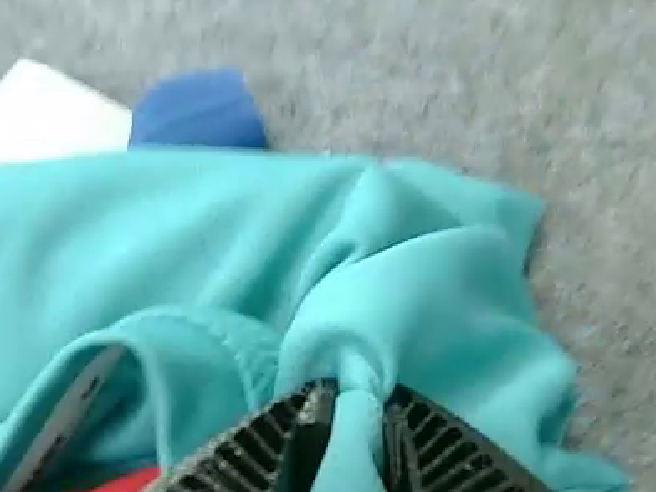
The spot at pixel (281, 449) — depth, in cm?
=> 11.2 cm.
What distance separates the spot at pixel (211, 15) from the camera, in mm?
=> 245 mm.
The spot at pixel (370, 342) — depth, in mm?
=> 138 mm.
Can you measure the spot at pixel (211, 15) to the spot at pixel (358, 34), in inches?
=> 1.9 in.
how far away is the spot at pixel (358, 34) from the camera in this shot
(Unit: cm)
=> 23.8 cm.
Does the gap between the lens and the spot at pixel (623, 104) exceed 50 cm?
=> No.
